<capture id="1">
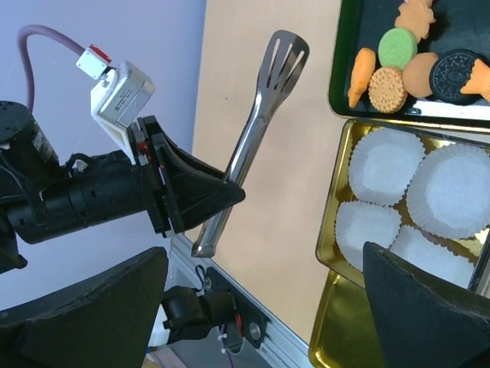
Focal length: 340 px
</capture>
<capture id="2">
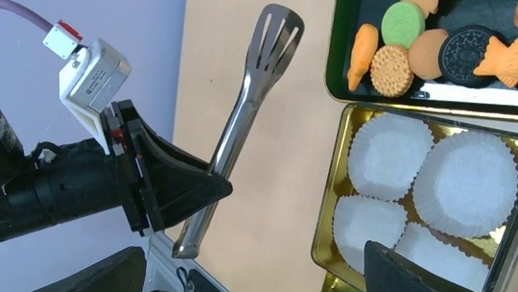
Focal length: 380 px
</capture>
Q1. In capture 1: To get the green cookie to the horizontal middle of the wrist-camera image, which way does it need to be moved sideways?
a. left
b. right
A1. a

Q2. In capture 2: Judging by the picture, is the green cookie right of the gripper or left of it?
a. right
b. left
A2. a

